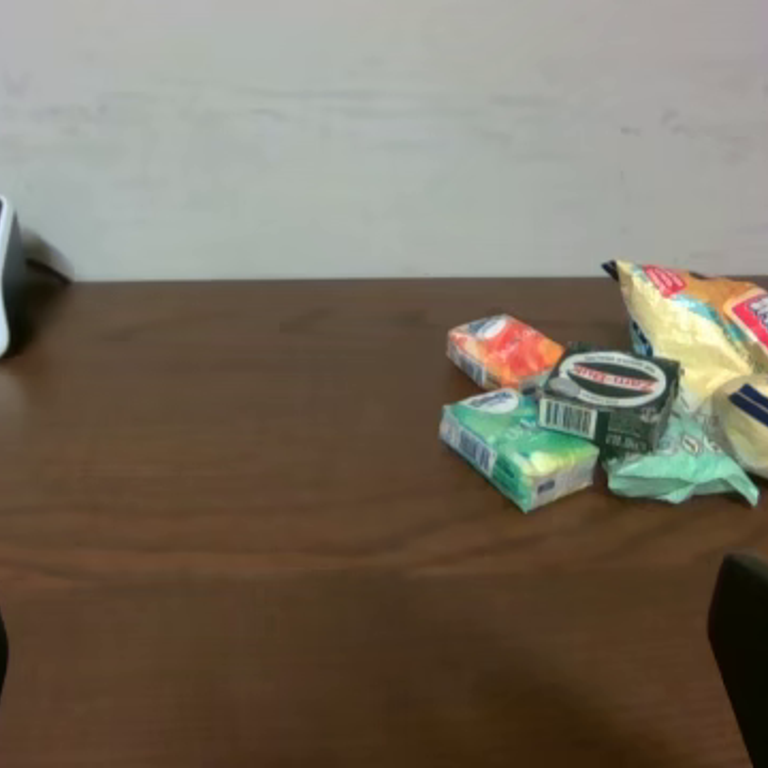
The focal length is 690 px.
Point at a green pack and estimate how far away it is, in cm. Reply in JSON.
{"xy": [534, 459], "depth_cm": 35.7}
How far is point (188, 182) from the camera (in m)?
0.552
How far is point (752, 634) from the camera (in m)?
0.084
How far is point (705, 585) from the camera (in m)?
0.320
